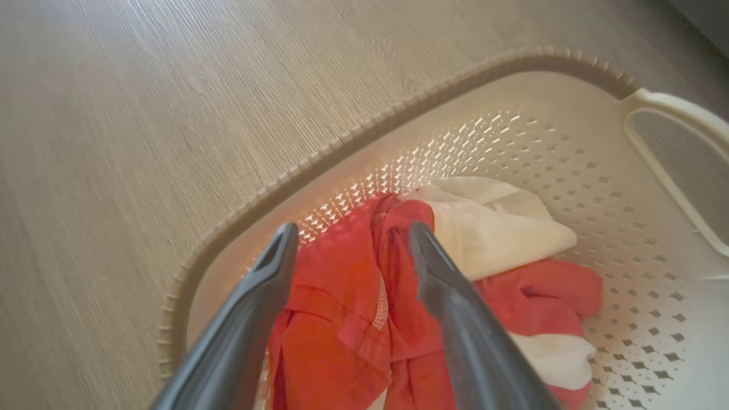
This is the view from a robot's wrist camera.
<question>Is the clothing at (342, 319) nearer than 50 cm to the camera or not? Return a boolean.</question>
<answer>true</answer>
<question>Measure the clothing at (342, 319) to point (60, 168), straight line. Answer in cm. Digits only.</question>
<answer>42.2</answer>
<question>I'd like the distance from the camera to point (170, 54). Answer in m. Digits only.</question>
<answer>0.377</answer>
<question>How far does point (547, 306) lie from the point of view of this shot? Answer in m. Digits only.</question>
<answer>0.193</answer>
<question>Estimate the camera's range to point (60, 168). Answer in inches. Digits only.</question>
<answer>13.5</answer>
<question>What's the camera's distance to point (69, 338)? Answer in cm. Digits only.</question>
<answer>29.4</answer>
